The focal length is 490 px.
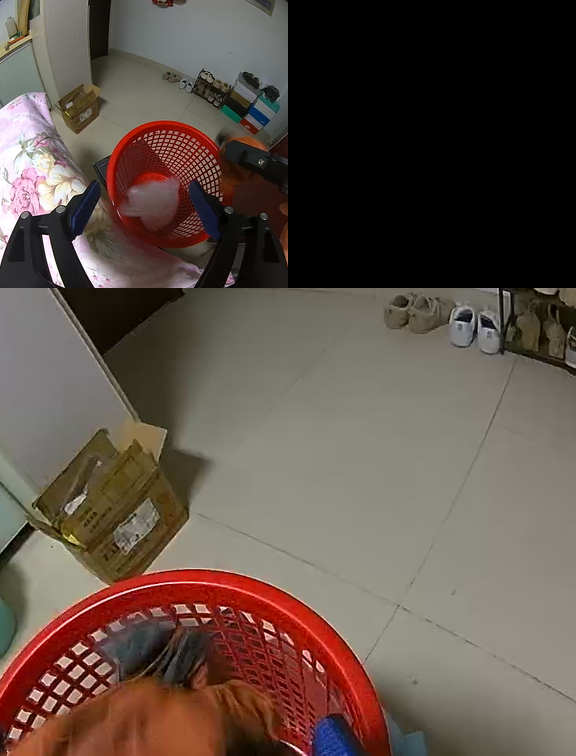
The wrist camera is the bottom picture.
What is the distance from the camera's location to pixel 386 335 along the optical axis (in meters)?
1.538

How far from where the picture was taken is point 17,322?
82.6cm

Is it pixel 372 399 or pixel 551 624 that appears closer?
pixel 551 624

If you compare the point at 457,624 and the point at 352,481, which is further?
the point at 352,481

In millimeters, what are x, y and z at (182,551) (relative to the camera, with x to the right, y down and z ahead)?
(-250, 71, 1137)

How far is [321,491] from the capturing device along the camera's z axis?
1168 mm

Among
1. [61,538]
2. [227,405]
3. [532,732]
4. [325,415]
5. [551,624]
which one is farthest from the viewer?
[227,405]

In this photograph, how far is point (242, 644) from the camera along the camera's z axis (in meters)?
0.248

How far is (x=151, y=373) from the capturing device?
172.1 cm

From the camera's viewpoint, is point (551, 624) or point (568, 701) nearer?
point (568, 701)

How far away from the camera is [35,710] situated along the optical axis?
0.728ft

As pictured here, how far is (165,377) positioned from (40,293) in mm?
839

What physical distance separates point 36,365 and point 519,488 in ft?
3.594

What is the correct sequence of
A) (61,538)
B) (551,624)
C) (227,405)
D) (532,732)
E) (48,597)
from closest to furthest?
(532,732)
(551,624)
(61,538)
(48,597)
(227,405)

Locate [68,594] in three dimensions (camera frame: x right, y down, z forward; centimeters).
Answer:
(-55.0, 17.6, 113.1)

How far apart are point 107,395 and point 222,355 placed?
69.6 centimetres

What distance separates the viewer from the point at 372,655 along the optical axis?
2.896ft

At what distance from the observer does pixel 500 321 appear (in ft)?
4.337

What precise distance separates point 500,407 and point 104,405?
3.364 feet

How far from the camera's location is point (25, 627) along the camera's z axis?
1.093 m

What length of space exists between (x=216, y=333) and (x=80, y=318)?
596 millimetres

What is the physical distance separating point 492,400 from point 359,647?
0.804 meters

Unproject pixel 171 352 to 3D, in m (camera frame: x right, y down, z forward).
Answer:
(-0.420, -0.677, 1.800)
